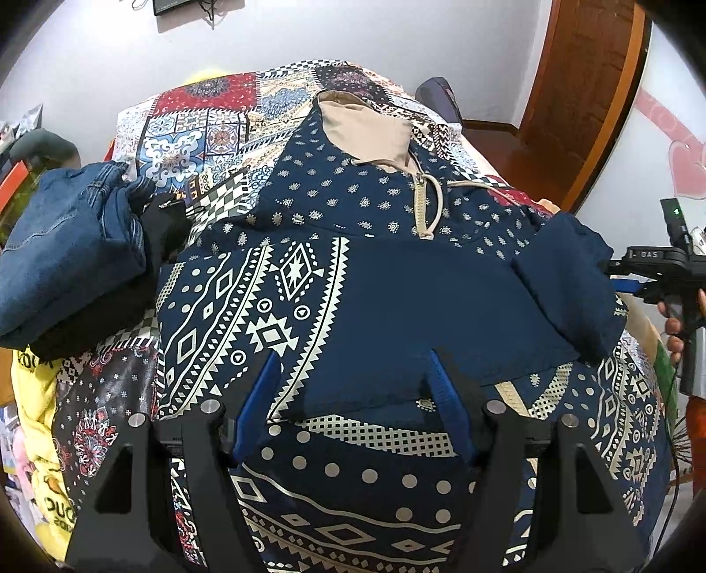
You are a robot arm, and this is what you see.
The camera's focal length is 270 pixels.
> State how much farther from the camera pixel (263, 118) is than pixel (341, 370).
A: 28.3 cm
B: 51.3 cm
A
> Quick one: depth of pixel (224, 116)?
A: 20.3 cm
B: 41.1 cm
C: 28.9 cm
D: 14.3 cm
B
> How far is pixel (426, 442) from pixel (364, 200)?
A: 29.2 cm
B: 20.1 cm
B
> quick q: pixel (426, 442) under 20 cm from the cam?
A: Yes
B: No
A
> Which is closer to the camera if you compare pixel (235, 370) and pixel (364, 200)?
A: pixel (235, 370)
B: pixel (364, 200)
A
